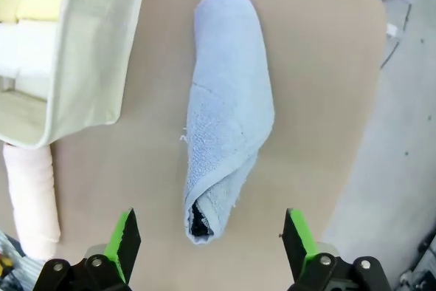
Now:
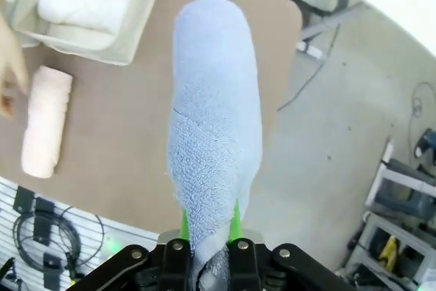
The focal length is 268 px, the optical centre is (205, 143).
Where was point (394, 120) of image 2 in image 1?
out of view
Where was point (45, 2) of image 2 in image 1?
out of view
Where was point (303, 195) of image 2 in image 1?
[376, 196]
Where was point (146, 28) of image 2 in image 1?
[133, 62]
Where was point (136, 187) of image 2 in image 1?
[153, 268]
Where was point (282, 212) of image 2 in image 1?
[351, 215]
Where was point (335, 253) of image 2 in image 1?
[404, 256]
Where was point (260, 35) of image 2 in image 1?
[321, 52]
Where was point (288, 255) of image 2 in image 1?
on the gripper
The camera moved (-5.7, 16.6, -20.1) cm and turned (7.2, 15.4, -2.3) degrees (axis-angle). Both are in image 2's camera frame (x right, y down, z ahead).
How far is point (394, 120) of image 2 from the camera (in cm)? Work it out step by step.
Match in image 1: out of view, so can't triangulate
Depth by eye ≈ 164.0 cm
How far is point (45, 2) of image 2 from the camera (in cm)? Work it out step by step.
Match in image 1: out of view, so can't triangulate
Depth by eye ≈ 40.4 cm
